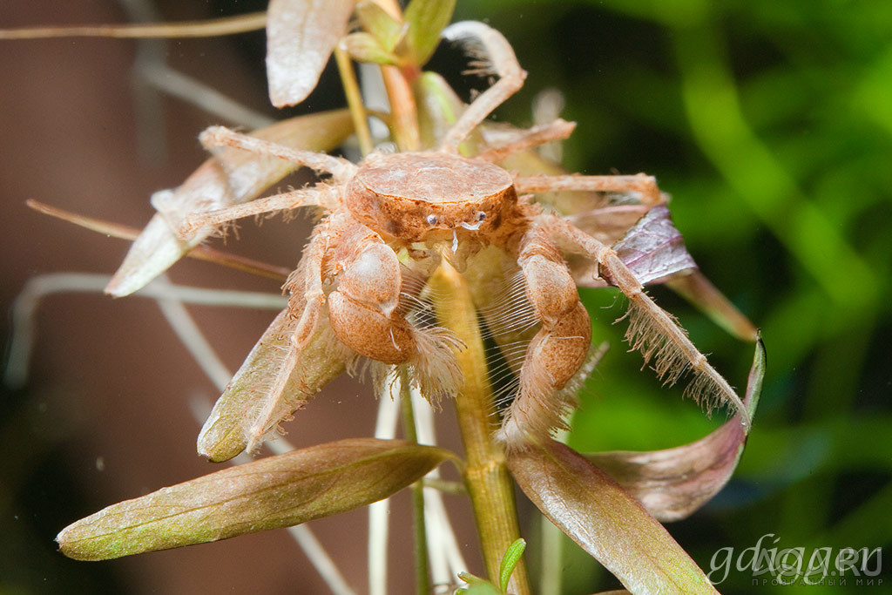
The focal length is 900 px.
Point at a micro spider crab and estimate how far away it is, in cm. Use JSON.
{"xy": [458, 227], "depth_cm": 3.6}
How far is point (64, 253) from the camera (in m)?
0.05
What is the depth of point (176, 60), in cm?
5.1
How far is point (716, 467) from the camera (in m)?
0.04
